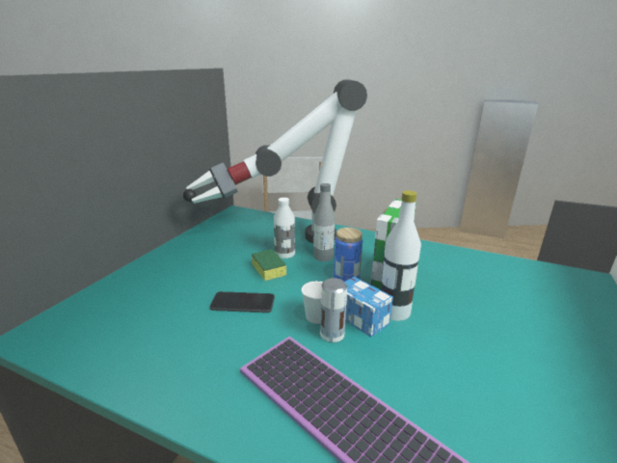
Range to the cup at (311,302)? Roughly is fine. 83 cm.
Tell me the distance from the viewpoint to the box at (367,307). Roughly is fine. Roughly 80 cm.
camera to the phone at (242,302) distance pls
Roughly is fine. I'd say 92 cm.
